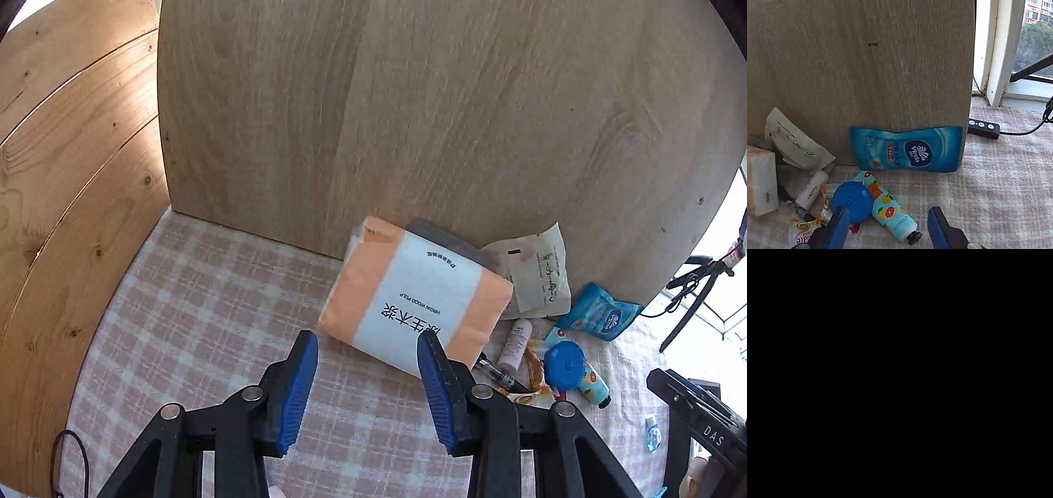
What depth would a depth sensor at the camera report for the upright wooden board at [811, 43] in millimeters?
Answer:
154 mm
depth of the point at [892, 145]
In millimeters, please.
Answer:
213 mm
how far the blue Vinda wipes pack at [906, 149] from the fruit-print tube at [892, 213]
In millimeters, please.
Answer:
71 mm
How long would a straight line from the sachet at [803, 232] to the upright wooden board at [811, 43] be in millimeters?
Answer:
205 mm
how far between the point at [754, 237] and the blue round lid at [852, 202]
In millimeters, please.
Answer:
177 mm
